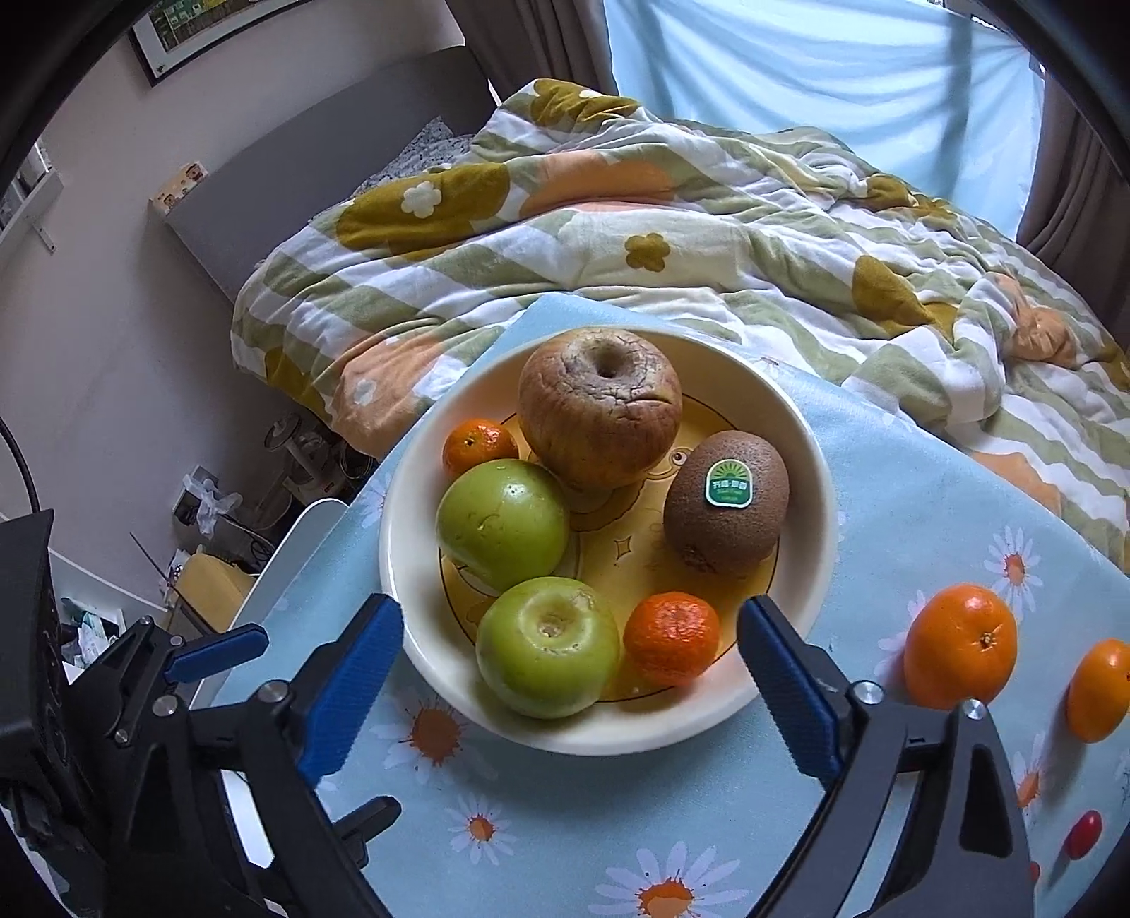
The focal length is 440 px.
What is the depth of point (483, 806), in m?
0.152
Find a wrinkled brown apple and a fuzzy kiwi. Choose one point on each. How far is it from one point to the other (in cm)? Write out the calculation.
Wrinkled brown apple: at (601, 410), depth: about 15.6 cm
Fuzzy kiwi: at (728, 503), depth: about 15.1 cm
Offset in the image plane: about 5.8 cm
Depth offset = 15.6 - 15.1 = 0.5 cm
Straight-line distance = sqrt(offset in the image plane^2 + depth offset^2) = sqrt(5.8^2 + 0.5^2) = 5.8 cm
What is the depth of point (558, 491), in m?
0.175
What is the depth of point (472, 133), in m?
1.010
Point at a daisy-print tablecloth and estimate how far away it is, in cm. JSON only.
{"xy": [919, 495], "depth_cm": 17.2}
